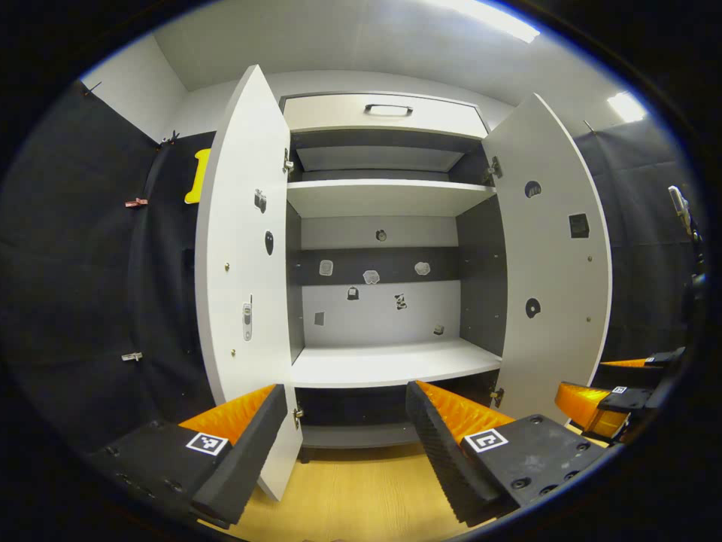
### What's the camera's distance to the spot at pixel 462,194 in cm?
52.1 centimetres.

### What's the camera's distance to the spot at pixel 301,293 in cm?
70.0 centimetres.

### What's the camera's distance to the spot at pixel 388,188 in cm?
49.0 centimetres.

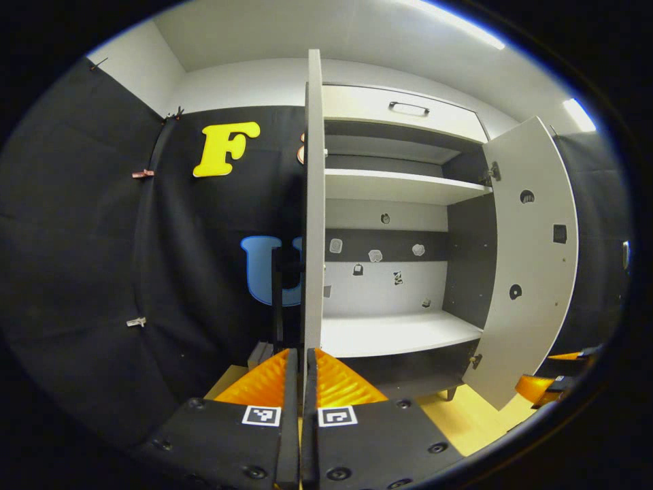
### What's the camera's distance to the spot at pixel 235,302 in cm?
80.0 centimetres.

### What's the camera's distance to the spot at pixel 345,386 in cm?
8.5 centimetres.

### What's the camera's distance to the spot at pixel 118,278 in cm?
53.4 centimetres.

